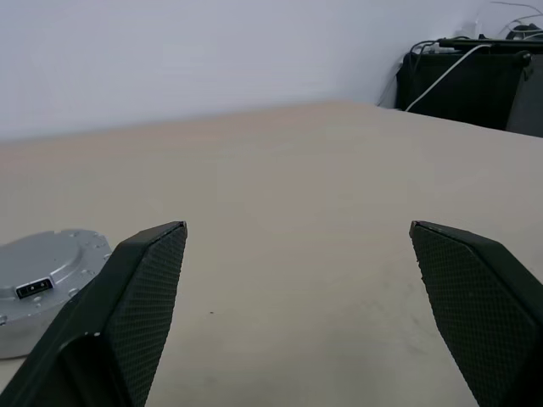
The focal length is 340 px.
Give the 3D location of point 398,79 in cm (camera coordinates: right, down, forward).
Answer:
(41.3, -40.5, 106.5)

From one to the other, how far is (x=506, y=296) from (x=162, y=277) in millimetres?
74

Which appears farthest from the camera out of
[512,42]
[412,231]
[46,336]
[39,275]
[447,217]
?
[512,42]

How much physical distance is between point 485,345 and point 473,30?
146.5cm

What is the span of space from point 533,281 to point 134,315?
0.257 ft

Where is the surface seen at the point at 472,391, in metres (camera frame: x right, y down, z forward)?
(0.045, 0.042, 0.074)

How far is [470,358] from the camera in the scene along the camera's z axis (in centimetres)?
7.4

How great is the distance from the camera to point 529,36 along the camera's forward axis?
3.353 ft

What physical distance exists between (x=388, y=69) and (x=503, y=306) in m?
1.119

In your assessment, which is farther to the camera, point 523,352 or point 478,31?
point 478,31

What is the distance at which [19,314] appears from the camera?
7.17 inches

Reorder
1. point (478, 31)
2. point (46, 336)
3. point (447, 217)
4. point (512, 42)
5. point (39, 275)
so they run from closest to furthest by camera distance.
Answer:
1. point (46, 336)
2. point (39, 275)
3. point (447, 217)
4. point (512, 42)
5. point (478, 31)

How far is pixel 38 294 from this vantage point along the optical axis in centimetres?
18.9

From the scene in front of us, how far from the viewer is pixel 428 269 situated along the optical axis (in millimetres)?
94

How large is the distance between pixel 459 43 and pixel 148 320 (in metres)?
1.150

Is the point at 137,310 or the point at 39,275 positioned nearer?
the point at 137,310

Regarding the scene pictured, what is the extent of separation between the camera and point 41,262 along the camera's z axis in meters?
0.204

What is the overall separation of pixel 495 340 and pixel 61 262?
0.733 ft

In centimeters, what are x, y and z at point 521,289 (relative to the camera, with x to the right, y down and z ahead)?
(4.8, 1.6, 6.2)

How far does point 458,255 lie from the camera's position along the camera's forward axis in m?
0.078

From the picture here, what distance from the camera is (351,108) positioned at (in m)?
0.795

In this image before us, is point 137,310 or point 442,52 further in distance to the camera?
point 442,52

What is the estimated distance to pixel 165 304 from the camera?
0.083 meters
